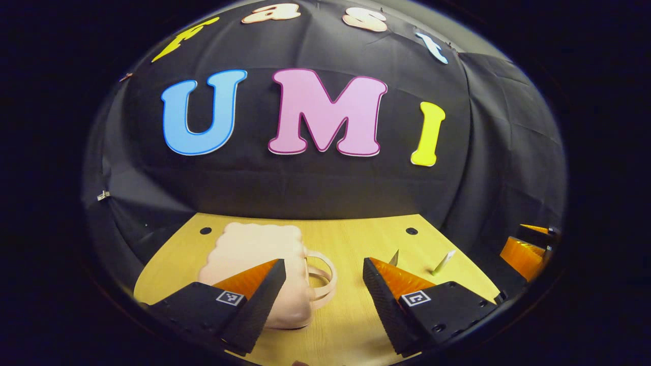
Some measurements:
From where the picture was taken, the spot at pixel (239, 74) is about 33.6 cm away.
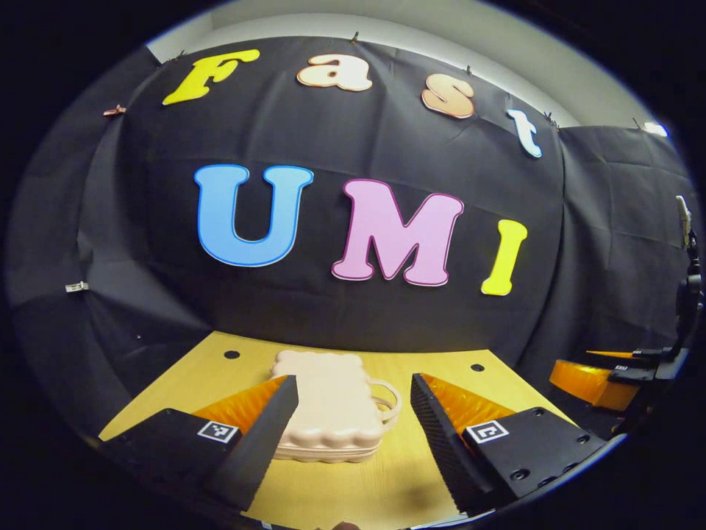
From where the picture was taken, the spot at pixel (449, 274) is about 70.6 cm away.
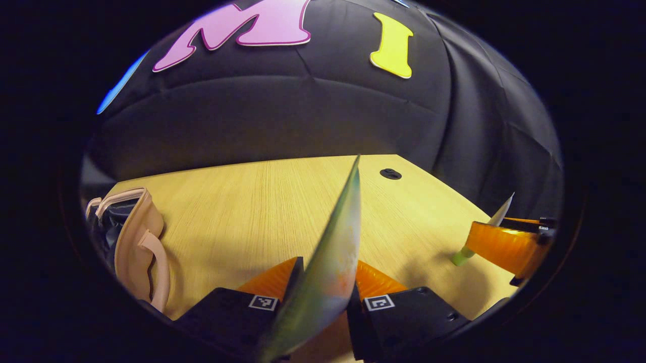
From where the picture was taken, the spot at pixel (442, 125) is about 47.2 cm away.
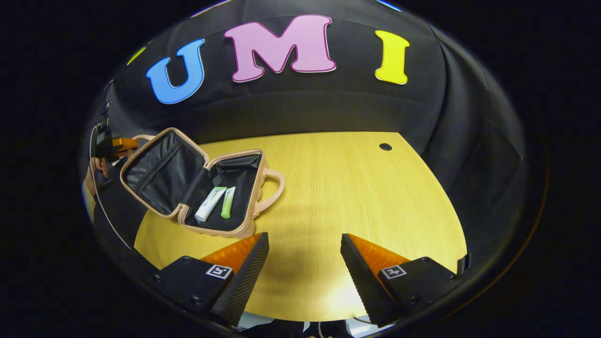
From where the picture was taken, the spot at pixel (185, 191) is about 37.0 cm away.
